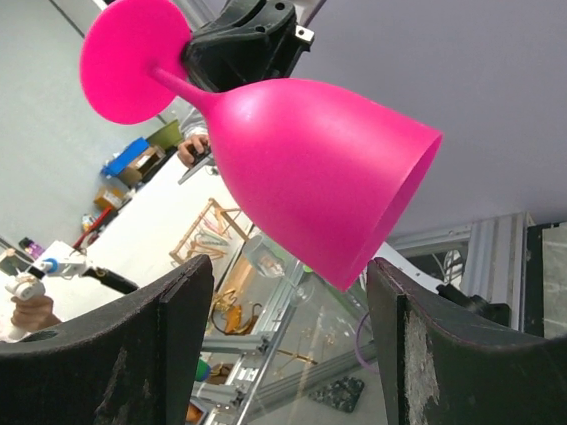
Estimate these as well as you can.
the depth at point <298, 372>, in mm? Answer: 885 millimetres
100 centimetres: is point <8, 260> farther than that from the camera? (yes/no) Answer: yes
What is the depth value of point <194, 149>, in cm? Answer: 103.8 centimetres
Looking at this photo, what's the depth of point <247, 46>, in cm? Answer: 30.1 centimetres
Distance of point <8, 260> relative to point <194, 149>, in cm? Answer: 198.8 centimetres
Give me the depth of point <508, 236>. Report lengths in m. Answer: 0.649 metres
